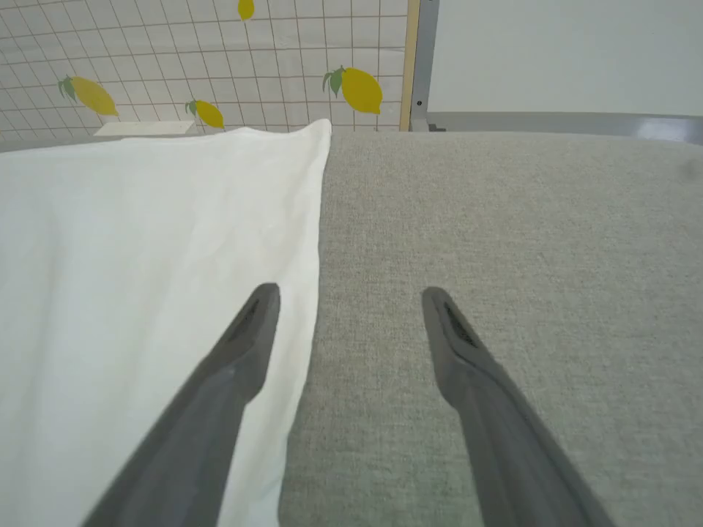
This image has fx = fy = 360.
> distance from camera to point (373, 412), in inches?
around 5.0 inches
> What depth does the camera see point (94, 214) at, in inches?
around 8.2 inches
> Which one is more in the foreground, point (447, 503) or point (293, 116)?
point (447, 503)
